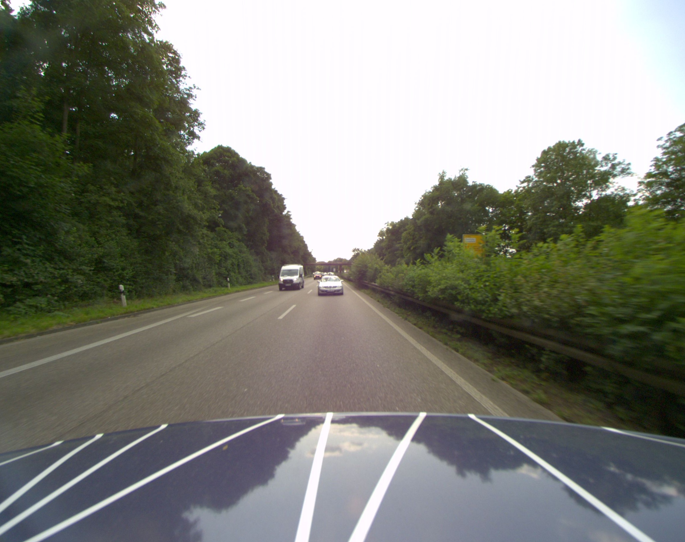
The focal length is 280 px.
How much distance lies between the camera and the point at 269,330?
320 inches

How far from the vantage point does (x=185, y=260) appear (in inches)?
841

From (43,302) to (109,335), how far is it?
14.3ft

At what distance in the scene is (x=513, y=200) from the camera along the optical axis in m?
38.7

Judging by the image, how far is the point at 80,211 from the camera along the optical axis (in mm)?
14163

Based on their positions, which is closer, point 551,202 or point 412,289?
point 412,289

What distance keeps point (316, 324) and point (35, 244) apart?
12784 mm

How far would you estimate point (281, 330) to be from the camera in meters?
8.14

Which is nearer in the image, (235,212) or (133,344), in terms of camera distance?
(133,344)

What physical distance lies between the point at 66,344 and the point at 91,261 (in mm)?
7890

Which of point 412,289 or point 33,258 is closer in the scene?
point 412,289

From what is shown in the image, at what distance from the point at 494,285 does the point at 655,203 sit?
44078 millimetres

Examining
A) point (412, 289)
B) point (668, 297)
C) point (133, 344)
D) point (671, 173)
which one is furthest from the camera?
point (671, 173)

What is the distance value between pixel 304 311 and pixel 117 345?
258 inches

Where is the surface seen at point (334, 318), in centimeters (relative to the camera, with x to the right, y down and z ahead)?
(-33, 174, 999)

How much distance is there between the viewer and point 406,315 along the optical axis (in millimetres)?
9987

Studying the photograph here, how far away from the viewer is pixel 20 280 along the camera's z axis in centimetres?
902

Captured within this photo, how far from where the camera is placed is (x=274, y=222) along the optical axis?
207 feet

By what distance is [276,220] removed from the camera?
59.5 meters

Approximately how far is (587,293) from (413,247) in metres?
53.7

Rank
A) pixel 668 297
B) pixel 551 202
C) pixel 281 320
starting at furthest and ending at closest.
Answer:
pixel 551 202
pixel 281 320
pixel 668 297

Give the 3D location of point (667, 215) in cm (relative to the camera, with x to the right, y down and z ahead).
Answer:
(3536, -603, 3192)

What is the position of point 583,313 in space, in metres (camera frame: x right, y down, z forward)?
(2.77, 0.49, 3.31)
